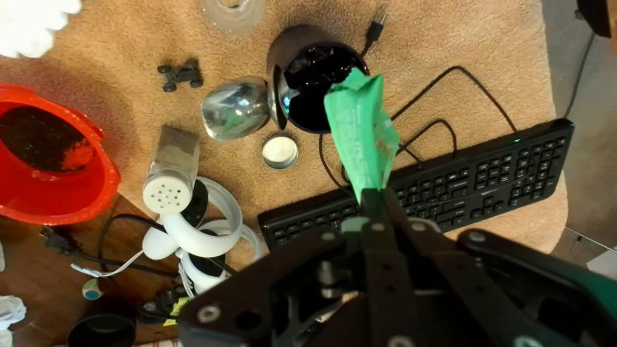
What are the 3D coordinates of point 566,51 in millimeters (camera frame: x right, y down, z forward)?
(971, -472, 1350)

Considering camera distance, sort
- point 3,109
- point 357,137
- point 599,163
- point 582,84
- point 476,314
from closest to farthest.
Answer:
1. point 476,314
2. point 357,137
3. point 3,109
4. point 582,84
5. point 599,163

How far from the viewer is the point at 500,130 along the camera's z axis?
48.7 centimetres

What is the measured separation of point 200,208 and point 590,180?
200.4 centimetres

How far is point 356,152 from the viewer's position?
16.4cm

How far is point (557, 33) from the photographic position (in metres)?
1.305

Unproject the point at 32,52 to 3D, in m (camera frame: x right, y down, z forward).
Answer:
(-0.222, -0.097, 0.282)

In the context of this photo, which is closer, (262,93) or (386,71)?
(262,93)

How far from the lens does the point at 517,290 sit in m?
0.107

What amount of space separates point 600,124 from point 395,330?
78.01 inches

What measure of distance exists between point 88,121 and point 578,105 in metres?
1.792

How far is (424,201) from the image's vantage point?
1.622ft

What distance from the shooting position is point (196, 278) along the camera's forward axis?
1.310 feet

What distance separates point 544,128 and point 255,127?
1.442ft

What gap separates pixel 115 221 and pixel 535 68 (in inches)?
21.82

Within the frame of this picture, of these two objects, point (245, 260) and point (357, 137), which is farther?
point (245, 260)

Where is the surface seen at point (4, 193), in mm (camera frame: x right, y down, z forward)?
(-300, 18, 346)

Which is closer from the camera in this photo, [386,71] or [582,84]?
[386,71]

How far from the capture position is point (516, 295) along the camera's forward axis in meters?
0.107

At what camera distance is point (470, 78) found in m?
0.434

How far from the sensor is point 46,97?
0.340 m

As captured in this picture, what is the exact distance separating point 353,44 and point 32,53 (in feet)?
0.945

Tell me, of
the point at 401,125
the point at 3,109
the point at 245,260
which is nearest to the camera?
the point at 3,109
